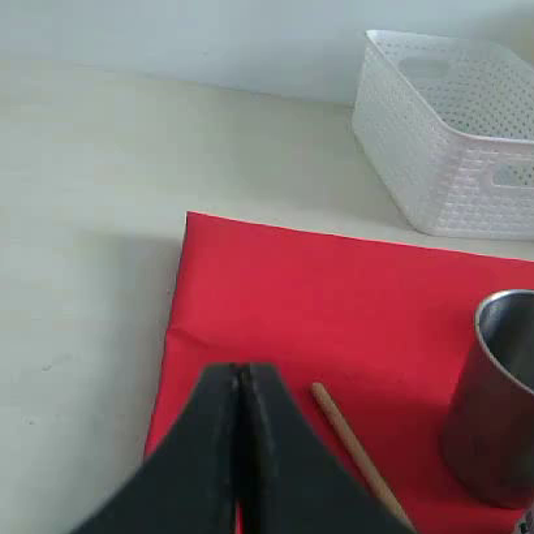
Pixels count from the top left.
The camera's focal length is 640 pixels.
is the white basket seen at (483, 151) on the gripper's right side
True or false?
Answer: True
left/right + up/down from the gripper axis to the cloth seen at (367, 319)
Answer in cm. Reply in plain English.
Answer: Move 7.7 cm to the right and 11.0 cm down.
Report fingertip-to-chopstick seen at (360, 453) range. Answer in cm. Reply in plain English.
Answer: The gap is 21.3 cm.
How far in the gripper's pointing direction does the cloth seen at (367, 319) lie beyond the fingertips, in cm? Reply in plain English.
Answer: The cloth seen at (367, 319): 24.6 cm.
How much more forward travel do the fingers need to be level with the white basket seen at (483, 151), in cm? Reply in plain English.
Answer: Roughly 33.4 cm.
